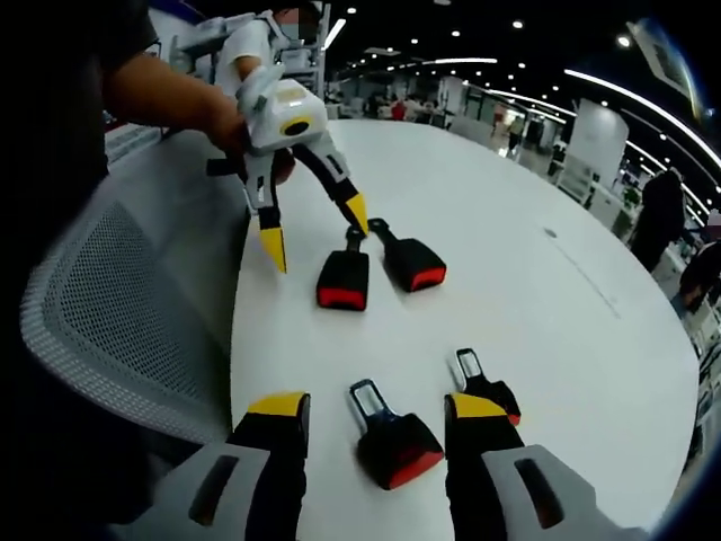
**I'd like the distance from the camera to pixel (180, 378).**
5.9 inches

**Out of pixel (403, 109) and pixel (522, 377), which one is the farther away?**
Pixel (403, 109)

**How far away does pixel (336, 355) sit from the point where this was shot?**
8.3 inches

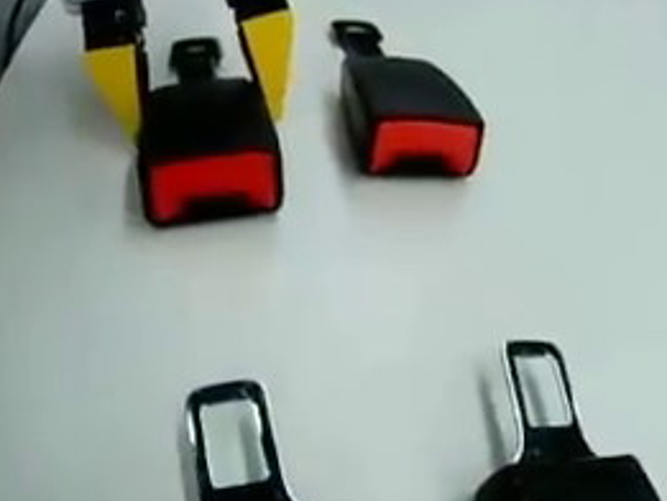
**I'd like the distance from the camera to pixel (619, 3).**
21.1 inches

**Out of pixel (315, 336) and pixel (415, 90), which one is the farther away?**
Pixel (415, 90)

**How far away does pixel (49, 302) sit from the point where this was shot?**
6.8 inches

